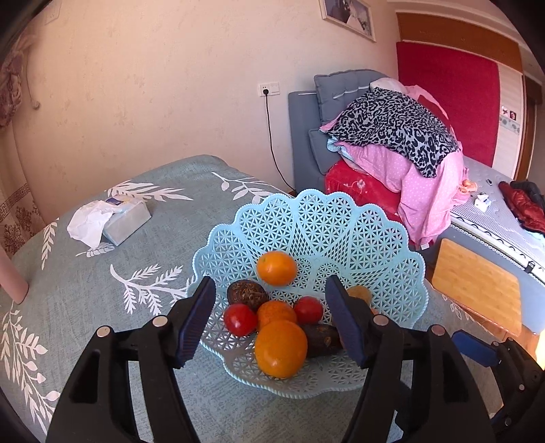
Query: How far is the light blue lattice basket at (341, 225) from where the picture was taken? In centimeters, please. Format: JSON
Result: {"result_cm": 23.9}
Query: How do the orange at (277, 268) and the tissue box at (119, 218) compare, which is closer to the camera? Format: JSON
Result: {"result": "orange"}
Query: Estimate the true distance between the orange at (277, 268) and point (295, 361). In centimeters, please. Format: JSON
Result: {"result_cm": 9.3}
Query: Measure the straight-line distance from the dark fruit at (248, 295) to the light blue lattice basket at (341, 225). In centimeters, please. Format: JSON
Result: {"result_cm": 13.4}
